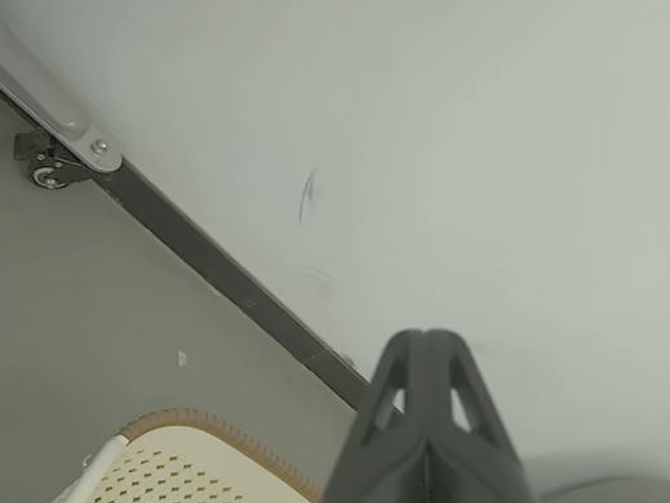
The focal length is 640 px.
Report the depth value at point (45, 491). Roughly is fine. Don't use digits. Fifty-three centimetres.
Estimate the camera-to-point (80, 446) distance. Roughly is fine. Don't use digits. Fifty-seven centimetres.
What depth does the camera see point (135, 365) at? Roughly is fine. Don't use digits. Sixty-five centimetres.
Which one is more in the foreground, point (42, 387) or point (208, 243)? Point (42, 387).
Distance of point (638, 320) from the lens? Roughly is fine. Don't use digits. Sixty-five centimetres.
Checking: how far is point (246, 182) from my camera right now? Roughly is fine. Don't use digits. Sixty-nine centimetres.
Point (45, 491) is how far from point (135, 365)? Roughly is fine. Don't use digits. Fifteen centimetres.
